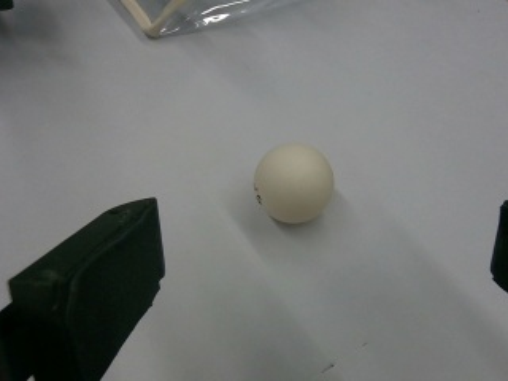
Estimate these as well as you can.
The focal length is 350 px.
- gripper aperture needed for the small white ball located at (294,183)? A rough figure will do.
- 4 cm.
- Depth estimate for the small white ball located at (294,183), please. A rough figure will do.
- 16 cm.
